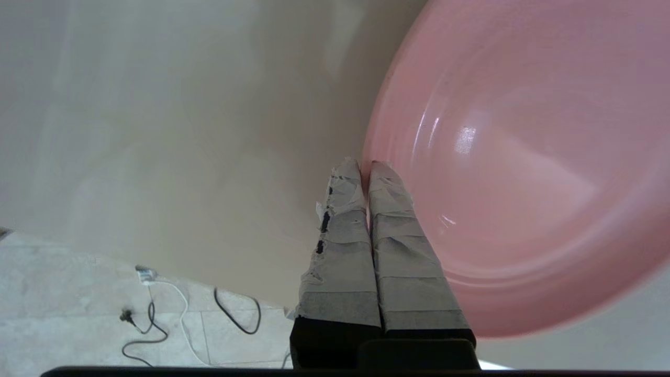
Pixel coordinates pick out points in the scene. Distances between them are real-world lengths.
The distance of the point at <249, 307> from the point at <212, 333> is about 0.22 m.
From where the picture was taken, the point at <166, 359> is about 1.48 m away.
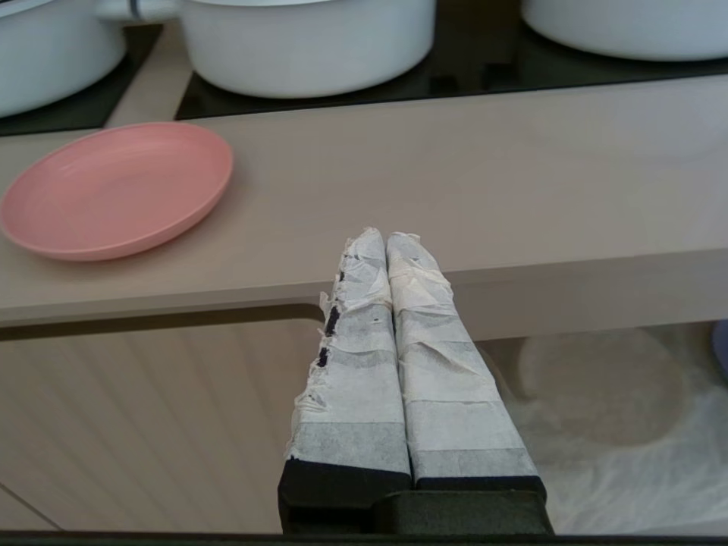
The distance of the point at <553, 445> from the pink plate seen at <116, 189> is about 0.64 m.
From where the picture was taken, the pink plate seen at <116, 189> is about 0.45 m away.
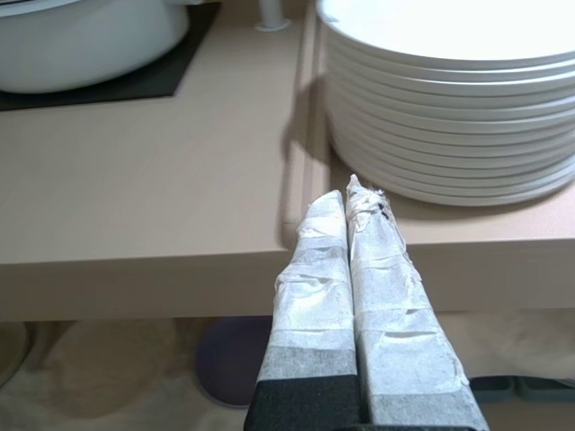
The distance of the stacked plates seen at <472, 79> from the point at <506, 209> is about 0.12 m.
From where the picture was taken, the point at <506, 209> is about 0.34 m away.
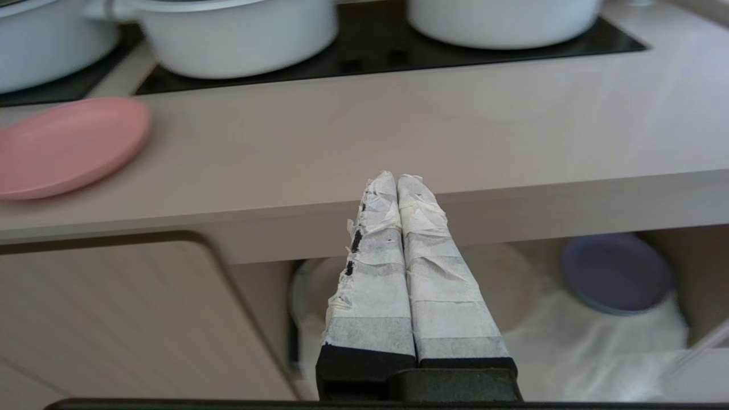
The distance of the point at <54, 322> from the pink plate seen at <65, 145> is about 0.24 m.
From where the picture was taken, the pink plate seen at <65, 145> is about 0.47 m away.
